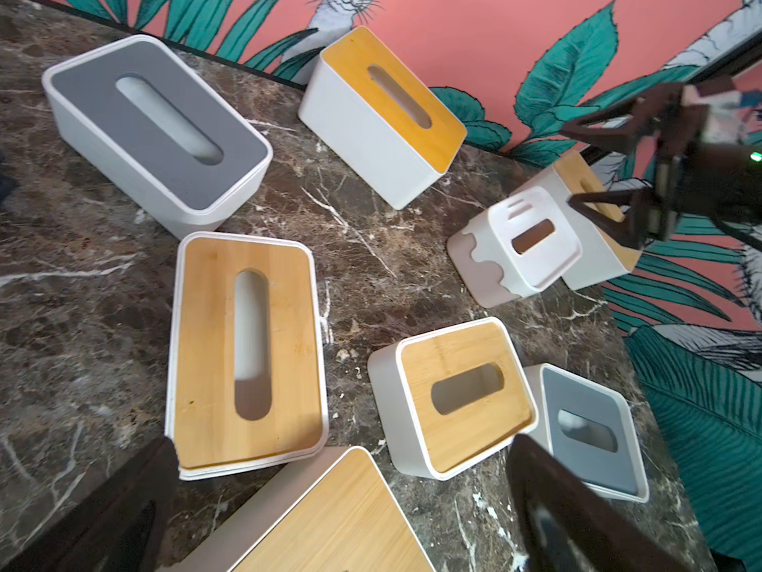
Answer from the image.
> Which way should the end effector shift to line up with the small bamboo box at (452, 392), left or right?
right
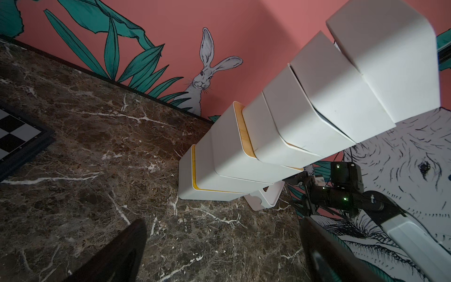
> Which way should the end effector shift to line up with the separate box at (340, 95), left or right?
right
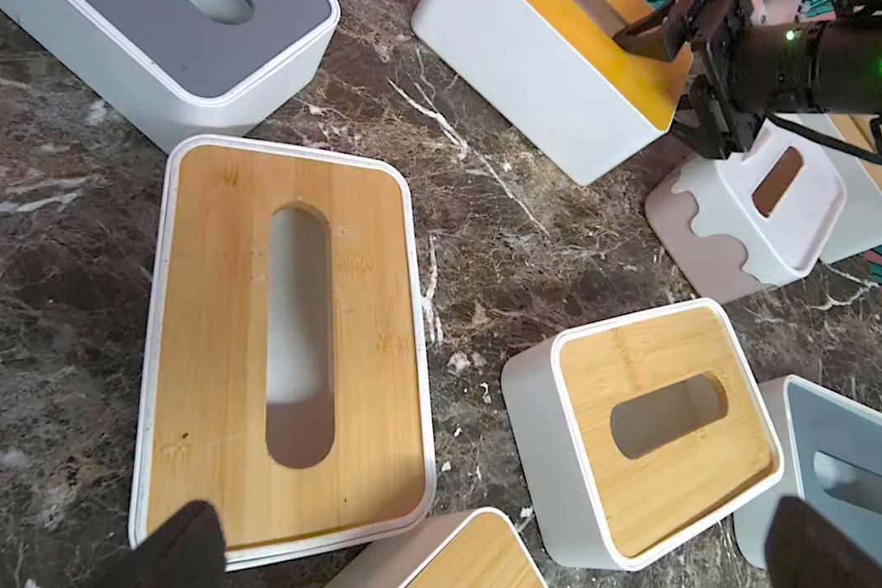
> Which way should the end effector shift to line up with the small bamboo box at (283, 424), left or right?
left
